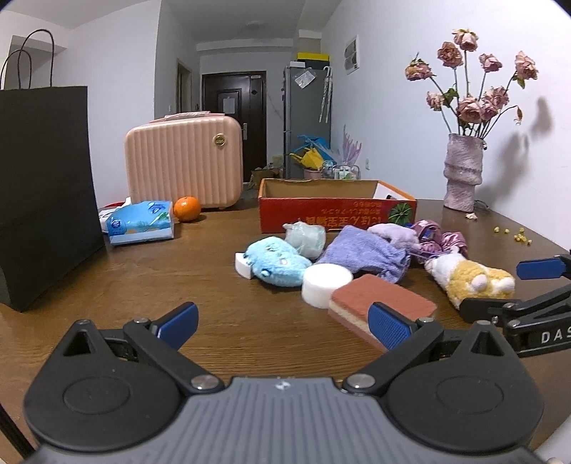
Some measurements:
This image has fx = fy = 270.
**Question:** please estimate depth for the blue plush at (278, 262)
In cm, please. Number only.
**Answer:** 32.4

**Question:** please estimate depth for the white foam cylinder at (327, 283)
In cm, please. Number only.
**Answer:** 29.1

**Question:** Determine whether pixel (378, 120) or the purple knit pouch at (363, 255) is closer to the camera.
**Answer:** purple knit pouch at (363, 255)

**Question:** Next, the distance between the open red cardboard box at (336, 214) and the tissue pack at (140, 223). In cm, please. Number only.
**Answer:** 37.3

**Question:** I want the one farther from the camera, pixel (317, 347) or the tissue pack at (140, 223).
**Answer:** tissue pack at (140, 223)

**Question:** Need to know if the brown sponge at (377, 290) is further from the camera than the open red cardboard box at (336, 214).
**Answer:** no

